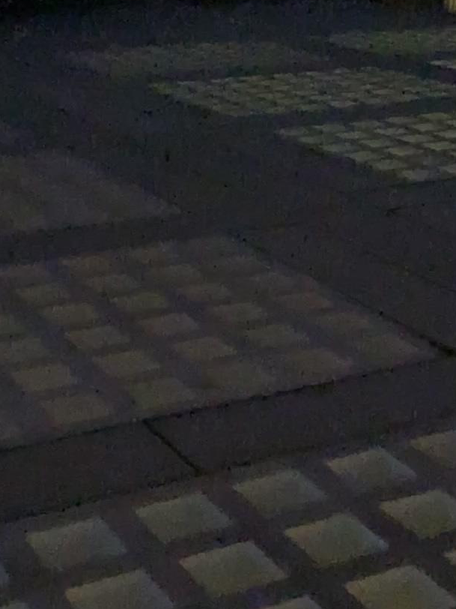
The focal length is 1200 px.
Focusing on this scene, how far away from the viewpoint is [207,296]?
437 cm

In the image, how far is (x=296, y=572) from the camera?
2611mm

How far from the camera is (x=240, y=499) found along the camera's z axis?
2925mm

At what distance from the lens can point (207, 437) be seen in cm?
326

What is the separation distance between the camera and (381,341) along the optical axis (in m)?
3.92
